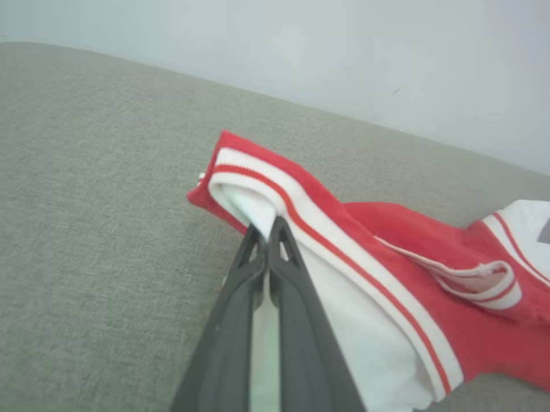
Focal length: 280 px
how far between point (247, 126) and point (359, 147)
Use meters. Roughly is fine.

about 0.13 m

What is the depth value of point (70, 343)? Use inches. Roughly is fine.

about 5 in

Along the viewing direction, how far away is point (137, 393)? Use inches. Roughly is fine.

about 5 in

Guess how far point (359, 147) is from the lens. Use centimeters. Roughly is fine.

about 31 cm

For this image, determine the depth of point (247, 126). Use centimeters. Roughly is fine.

about 28 cm

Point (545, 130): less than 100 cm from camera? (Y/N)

Y

